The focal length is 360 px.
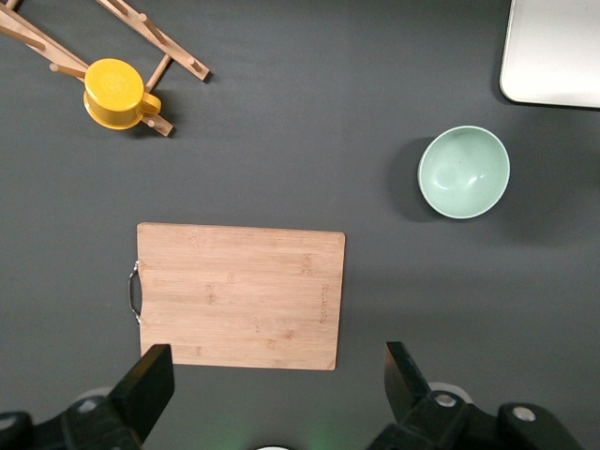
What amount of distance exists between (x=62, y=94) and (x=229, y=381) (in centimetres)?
53.8

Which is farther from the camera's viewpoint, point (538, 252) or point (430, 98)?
point (538, 252)

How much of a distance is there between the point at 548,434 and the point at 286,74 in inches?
21.78

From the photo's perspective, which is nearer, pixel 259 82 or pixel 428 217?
pixel 259 82

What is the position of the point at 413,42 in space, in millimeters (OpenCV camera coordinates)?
(169, -284, 550)

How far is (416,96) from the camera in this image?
1.849ft

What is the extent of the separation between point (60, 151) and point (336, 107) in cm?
43.7

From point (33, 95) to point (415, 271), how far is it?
665 mm

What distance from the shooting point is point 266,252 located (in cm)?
58.7

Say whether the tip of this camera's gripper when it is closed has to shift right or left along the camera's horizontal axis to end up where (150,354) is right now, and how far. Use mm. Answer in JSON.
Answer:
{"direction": "left", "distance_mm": 48}

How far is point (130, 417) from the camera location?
0.376 feet

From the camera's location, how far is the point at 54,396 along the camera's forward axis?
2.082 feet

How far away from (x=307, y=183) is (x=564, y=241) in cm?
44.6

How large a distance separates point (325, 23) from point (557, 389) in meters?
0.74

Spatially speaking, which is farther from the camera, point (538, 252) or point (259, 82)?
point (538, 252)

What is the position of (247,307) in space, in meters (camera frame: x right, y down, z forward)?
(-0.093, 0.130, 0.604)

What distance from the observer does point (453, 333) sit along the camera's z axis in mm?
631

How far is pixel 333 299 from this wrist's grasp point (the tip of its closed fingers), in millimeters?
446

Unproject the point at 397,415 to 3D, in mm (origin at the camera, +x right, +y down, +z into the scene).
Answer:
(34, 67, 129)

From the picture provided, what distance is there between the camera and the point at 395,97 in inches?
22.18

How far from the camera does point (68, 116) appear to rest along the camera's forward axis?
0.56 meters

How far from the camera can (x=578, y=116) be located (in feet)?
1.89

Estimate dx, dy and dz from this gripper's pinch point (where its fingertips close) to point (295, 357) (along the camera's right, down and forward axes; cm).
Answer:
(-0.2, 15.8, 45.6)

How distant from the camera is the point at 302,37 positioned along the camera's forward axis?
54.6cm

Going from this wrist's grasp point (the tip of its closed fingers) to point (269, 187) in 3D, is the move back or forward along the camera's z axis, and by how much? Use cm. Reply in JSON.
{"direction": "forward", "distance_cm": 41.8}
